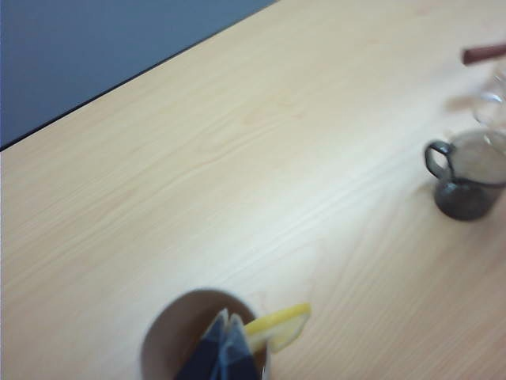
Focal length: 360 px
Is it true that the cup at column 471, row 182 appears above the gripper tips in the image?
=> Yes.
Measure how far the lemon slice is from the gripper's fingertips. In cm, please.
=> I estimate 10.1 cm.
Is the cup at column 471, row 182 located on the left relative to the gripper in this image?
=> No
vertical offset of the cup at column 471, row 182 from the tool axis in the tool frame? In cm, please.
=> It's 4.8 cm down.
